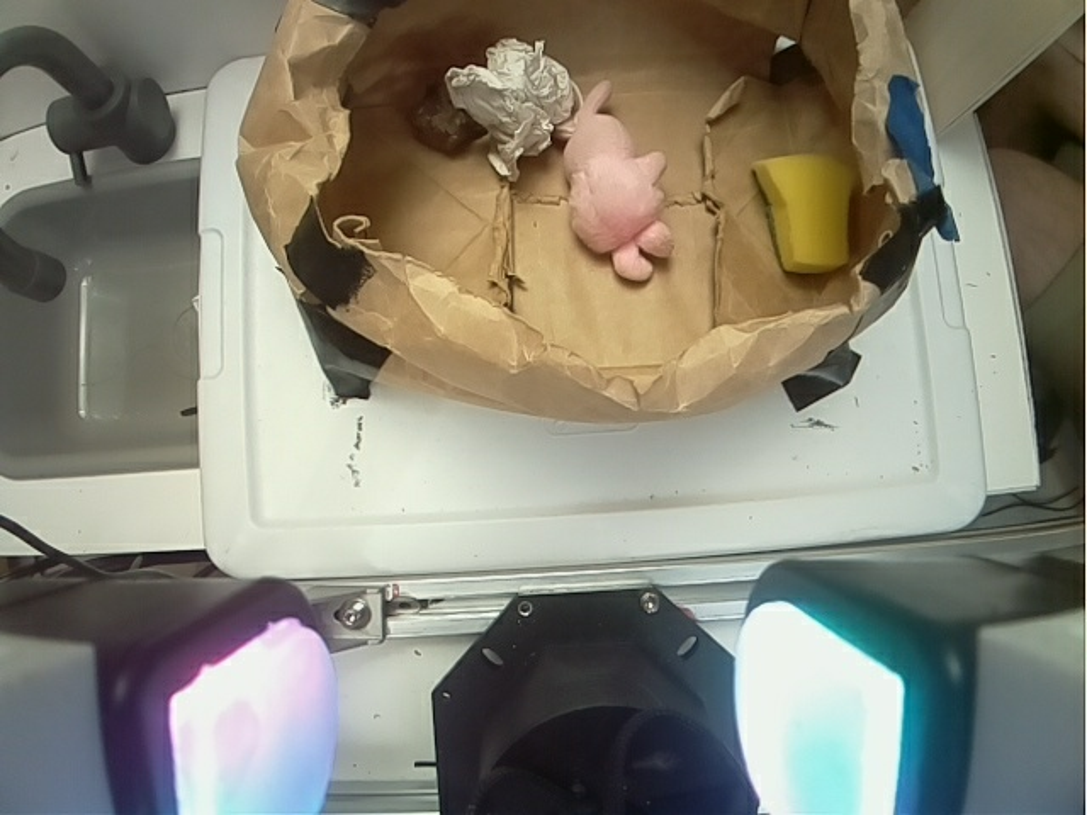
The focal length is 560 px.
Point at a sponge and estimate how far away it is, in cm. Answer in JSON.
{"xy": [807, 214], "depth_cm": 26.5}
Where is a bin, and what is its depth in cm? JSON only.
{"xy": [561, 365], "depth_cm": 17.6}
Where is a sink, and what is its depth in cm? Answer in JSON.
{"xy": [102, 340], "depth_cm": 33.4}
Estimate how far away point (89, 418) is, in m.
0.326
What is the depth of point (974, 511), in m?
0.274
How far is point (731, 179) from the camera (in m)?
0.292
